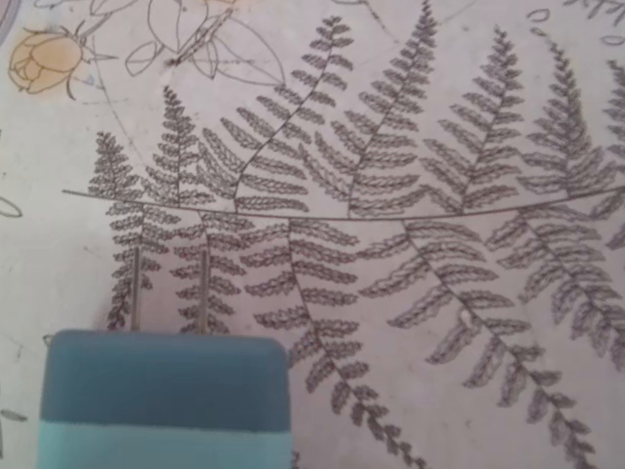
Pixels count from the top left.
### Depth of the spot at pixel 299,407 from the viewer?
10.9 cm

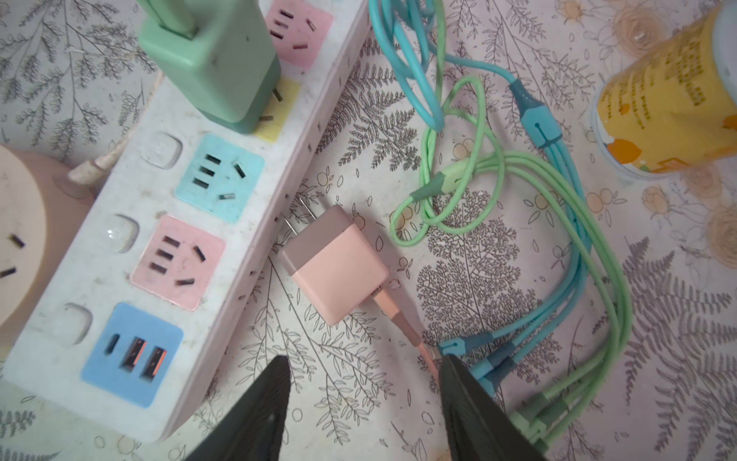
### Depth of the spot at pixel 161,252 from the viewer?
12.2 cm

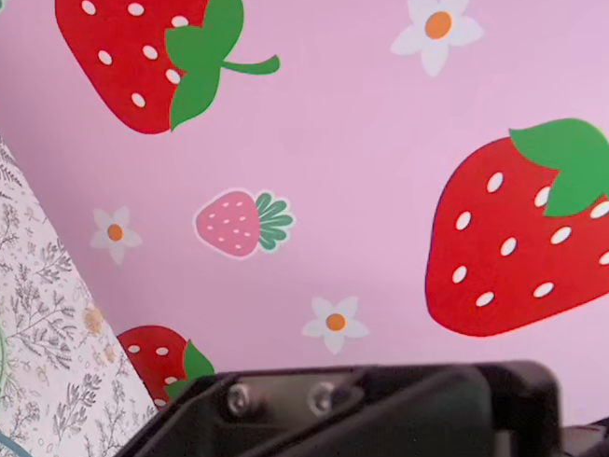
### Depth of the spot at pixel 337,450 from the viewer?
10.3 cm

